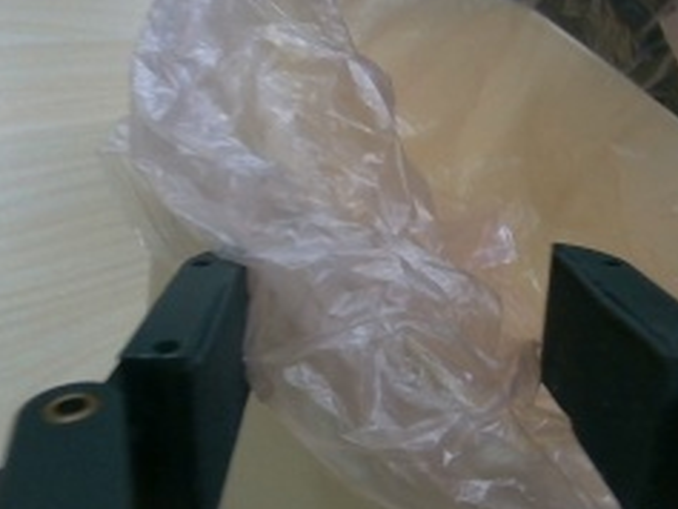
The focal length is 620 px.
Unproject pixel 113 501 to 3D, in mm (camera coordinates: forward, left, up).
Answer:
(54, 20, -21)

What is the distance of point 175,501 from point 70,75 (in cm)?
32.4

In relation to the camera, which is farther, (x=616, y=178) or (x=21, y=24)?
(x=21, y=24)

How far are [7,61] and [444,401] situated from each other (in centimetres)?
33.8

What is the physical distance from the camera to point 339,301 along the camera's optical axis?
0.091 meters

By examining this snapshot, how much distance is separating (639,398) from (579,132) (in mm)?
176

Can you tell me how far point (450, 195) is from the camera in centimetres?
25.6

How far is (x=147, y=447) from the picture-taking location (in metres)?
0.073

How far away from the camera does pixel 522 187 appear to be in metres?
0.249

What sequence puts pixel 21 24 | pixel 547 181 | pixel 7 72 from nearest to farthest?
pixel 547 181 < pixel 7 72 < pixel 21 24

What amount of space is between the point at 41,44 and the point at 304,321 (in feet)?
1.103

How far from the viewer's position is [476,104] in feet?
0.805

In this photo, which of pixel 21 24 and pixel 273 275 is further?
pixel 21 24

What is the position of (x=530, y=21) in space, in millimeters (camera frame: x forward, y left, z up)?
(225, -71, 86)

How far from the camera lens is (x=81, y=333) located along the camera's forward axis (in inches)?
9.64

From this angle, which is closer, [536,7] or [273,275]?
[273,275]

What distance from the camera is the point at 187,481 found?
0.074m

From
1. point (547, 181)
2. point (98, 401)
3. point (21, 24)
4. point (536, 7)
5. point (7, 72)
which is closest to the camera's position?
point (98, 401)

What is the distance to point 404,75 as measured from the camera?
0.228m

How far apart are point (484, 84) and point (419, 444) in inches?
7.33

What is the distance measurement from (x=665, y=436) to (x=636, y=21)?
0.183 m

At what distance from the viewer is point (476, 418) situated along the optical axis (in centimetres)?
8.6

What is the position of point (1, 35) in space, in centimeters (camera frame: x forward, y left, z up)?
(34.7, 18.9, 12.3)
